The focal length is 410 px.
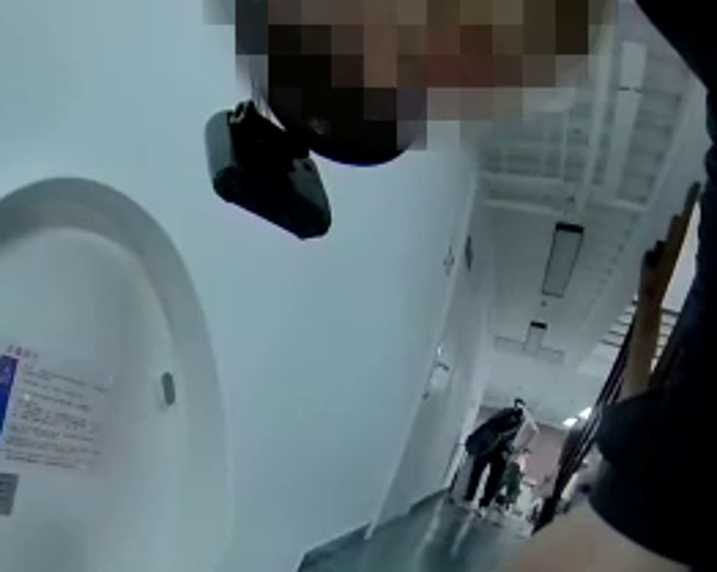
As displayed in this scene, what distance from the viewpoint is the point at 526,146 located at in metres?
2.75

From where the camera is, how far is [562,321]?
15.028 feet

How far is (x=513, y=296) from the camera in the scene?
4486 millimetres

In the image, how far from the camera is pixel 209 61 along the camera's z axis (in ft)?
1.78

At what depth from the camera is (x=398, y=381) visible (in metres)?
1.77

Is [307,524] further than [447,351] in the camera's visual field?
No

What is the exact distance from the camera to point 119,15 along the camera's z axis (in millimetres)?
400

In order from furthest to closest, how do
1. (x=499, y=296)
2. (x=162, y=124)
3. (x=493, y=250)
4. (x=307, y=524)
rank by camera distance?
(x=499, y=296) → (x=493, y=250) → (x=307, y=524) → (x=162, y=124)

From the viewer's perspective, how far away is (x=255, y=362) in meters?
0.74

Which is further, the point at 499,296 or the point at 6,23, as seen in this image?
the point at 499,296

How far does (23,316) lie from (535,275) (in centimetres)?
412.3

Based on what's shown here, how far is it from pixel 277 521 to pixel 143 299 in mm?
804

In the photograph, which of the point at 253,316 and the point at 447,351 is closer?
the point at 253,316

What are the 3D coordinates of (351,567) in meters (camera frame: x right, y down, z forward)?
(0.057, 1.230, 1.640)

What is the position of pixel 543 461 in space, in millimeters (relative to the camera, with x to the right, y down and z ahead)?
(2287, 1902, 4849)

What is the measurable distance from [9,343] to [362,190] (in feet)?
3.06

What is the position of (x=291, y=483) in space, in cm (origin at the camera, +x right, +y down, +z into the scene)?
(-14.6, 49.9, 98.4)

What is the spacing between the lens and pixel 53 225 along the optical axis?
315 mm

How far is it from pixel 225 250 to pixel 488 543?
3548 mm

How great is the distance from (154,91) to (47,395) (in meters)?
0.38

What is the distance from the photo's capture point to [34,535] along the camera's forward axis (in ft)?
0.82

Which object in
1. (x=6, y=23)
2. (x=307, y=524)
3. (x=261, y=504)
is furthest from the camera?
(x=307, y=524)

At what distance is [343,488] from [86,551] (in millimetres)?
1225
